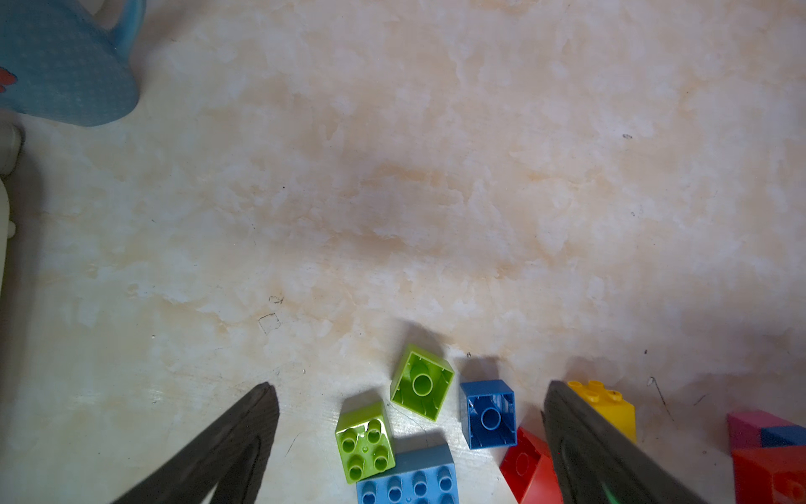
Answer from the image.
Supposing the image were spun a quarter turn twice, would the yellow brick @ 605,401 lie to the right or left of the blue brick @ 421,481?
left
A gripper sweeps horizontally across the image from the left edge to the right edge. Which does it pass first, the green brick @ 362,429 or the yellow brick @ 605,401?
the green brick
